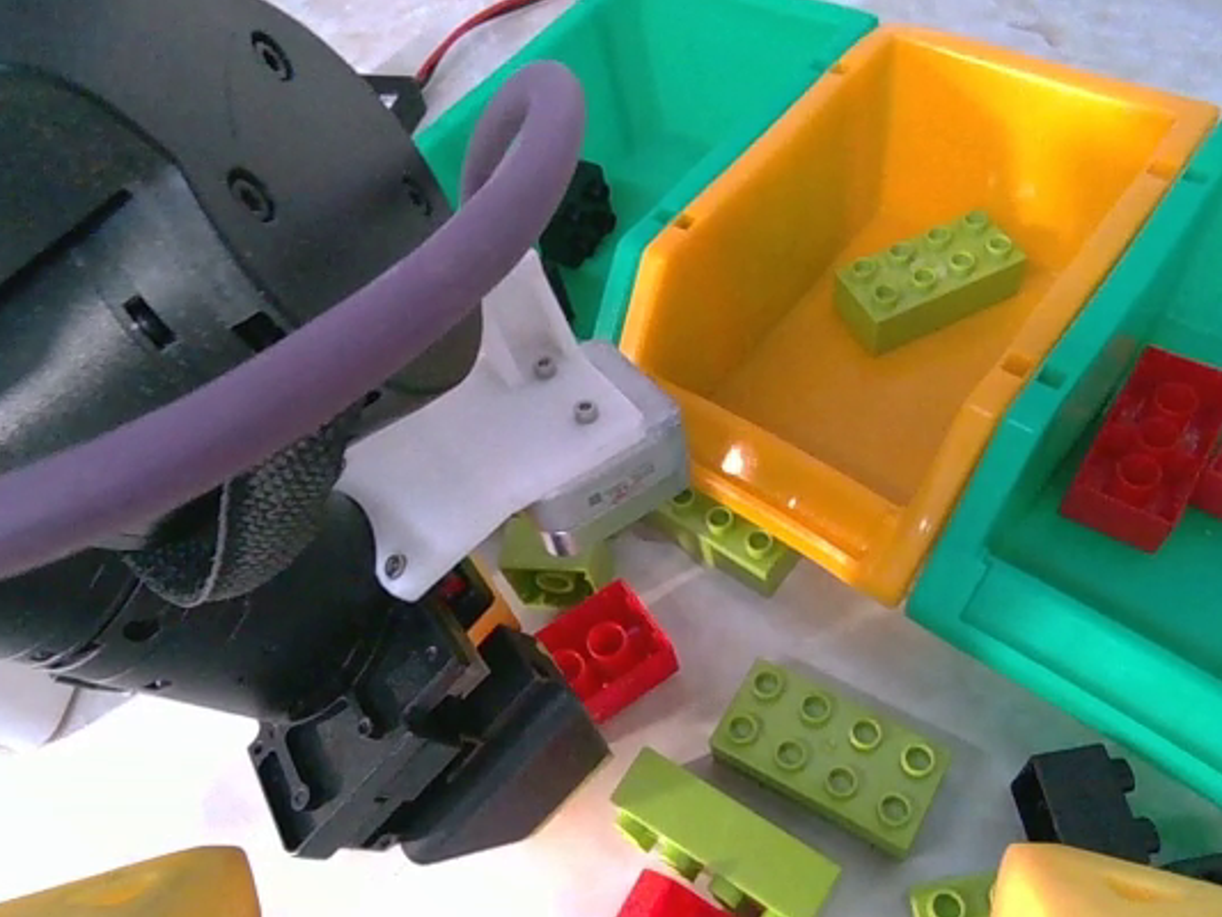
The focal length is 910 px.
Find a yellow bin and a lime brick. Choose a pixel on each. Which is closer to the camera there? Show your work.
Yellow bin: at (842, 448), depth ≈ 32.9 cm
Lime brick: at (833, 753), depth ≈ 26.2 cm
Depths: 26.2 < 32.9
Answer: lime brick
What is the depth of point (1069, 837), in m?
0.23
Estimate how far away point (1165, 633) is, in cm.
27.6
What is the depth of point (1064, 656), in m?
0.24
